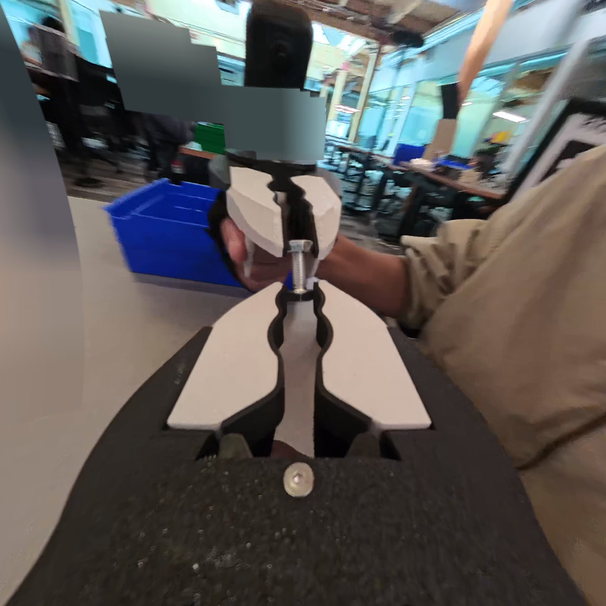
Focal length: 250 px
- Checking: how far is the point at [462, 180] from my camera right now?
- About 198.6 cm.
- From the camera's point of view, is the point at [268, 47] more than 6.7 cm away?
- Yes.
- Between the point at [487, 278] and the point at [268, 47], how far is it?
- About 33.5 cm.
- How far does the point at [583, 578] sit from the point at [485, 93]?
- About 599.3 cm.
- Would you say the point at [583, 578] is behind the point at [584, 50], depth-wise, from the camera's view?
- No.
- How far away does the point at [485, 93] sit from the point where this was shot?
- About 412.0 cm.
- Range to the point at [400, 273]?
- About 40.3 cm.
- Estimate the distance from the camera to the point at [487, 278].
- About 32.8 cm.
